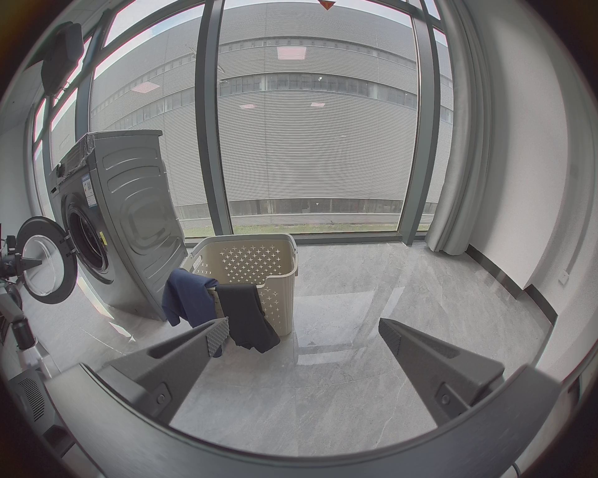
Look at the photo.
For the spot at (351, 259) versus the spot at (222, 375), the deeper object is the spot at (351, 259).
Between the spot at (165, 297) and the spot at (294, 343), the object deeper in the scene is the spot at (294, 343).
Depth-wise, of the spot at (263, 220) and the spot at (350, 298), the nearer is the spot at (350, 298).
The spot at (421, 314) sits 641 millimeters from the camera.
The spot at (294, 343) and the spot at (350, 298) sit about 367 millimeters from each other.
